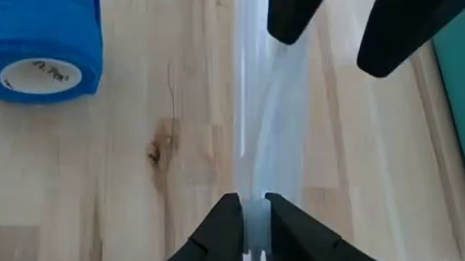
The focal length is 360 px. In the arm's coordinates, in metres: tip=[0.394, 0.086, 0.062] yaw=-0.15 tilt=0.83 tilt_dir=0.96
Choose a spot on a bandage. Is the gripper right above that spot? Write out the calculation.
Bandage: at (24, 30)
Going straight down, the gripper lands at: (174, 242)
Error right in the picture ≈ -0.073 m
Error up in the picture ≈ 0.058 m
Picture right, in the arm's axes = (cos(yaw), sin(yaw)) = (cos(-0.15), sin(-0.15)) = (0.989, -0.149)
Picture up, in the arm's axes = (-sin(yaw), cos(yaw)) = (0.149, 0.989)
Move = error right × picture right + error up × picture up = -0.073 × (0.989, -0.149) + 0.058 × (0.149, 0.989) = (-0.064, 0.068) m
Goal = tip + move = (0.394, 0.086) + (-0.064, 0.068) = (0.330, 0.154) m
Distance to move = √((-0.064)² + 0.068²) = 0.093 m
Lined up (within 0.02 m)? 0.093 ≥ 0.02, so no
